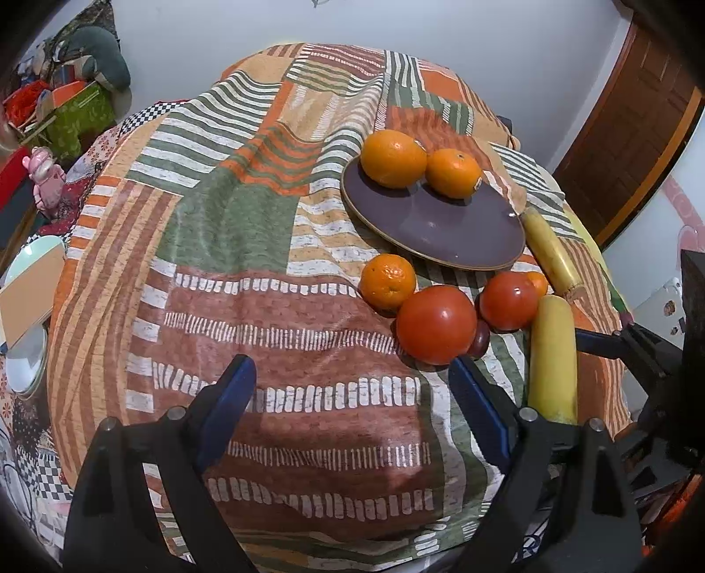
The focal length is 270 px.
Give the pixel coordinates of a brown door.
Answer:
[625, 128]

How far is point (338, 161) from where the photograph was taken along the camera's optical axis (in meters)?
0.252

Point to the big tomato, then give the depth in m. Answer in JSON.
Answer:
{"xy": [435, 324], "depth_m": 0.140}

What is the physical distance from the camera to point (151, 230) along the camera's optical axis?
0.195m

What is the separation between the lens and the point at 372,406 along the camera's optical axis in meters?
0.133

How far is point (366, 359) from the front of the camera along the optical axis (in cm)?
15.3

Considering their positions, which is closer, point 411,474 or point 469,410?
point 469,410

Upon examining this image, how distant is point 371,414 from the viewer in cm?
12.9

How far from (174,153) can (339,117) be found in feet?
0.754

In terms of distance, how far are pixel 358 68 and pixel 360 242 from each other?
0.493 meters

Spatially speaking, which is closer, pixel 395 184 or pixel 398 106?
pixel 395 184

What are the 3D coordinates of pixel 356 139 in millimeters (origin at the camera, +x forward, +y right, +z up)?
(282, 3, 167)

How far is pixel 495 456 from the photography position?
0.062 metres

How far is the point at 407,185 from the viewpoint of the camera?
0.824 ft

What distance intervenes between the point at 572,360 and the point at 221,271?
249mm

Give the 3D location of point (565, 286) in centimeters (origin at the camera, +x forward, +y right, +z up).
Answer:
(21.3, 21.5, -0.3)

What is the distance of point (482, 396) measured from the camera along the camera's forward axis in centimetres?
8.0

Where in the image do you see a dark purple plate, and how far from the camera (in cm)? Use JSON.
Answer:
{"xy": [440, 225], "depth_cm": 24.1}

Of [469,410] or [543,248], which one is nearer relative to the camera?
[469,410]

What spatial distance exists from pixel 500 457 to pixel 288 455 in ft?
0.348
